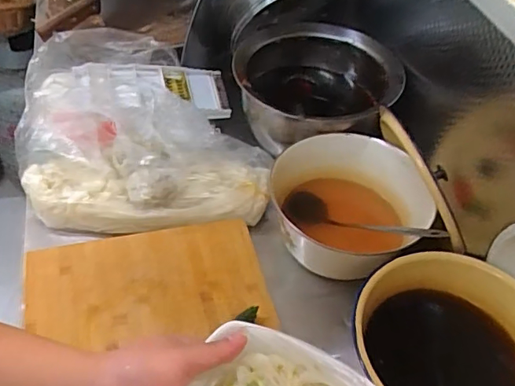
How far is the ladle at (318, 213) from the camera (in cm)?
70.3
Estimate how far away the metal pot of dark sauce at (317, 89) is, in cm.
83.0
